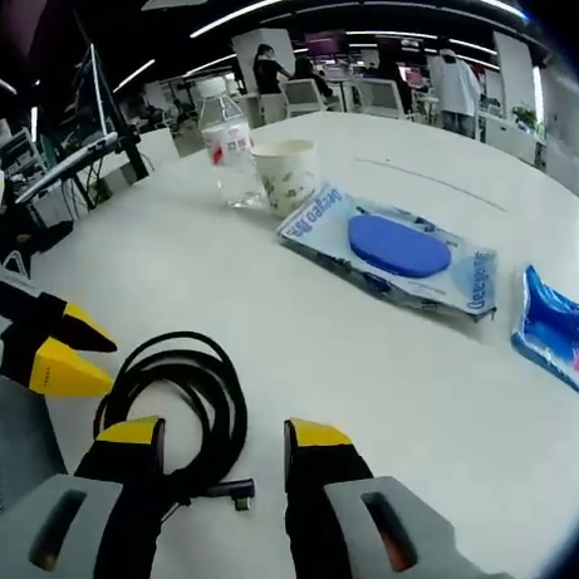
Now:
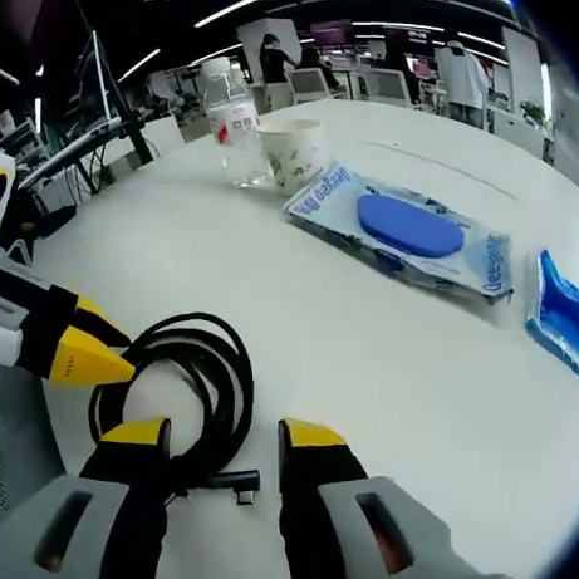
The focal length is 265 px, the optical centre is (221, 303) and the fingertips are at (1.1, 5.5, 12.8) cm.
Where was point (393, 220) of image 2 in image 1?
[383, 241]
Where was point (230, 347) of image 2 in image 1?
[222, 366]
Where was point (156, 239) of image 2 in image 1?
[152, 258]
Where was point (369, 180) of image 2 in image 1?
[360, 200]
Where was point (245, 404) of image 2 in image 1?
[240, 421]
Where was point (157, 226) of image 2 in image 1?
[153, 245]
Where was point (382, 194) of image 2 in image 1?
[372, 214]
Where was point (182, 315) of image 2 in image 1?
[173, 333]
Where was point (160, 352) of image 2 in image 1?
[158, 373]
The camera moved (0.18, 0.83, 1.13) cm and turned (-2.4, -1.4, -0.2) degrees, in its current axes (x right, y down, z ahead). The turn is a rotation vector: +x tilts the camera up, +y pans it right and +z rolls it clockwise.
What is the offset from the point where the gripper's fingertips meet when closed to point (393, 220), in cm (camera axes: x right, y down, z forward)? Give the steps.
Same point in image 1: (383, 241)
Lens distortion: too large to triangulate
Estimated depth ≈ 18.8 cm
Right of the camera ≈ 15.0 cm
Down from the camera ≈ -7.3 cm
From the fingertips = (right, down, depth) − fingertips = (15.0, -7.3, 18.8) − (1.1, 5.5, 12.8) = (13.9, -12.8, 6.0) cm
Would the fingertips close on that exact spot? no
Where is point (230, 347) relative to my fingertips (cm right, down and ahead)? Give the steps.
Same point in image 1: (222, 366)
Lens distortion: small
Without the rotation = (222, 366) rotated by (2.4, 1.4, 0.2) degrees = (228, 354)
Shift in y = 354 − 347 = 7 px, too small to triangulate
Estimated depth ≈ 16.1 cm
Right of the camera = (x − centre x) × depth ÷ focal length = (230 − 221) × 16.1 ÷ 265 = 0.5 cm
Down from the camera = (y − centre y) × depth ÷ focal length = (347 − 303) × 16.1 ÷ 265 = 2.7 cm
From the fingertips = (right, down, depth) − fingertips = (0.5, 2.7, 16.1) − (1.1, 5.5, 12.8) = (-0.6, -2.8, 3.3) cm
Would the fingertips close on that exact spot? no
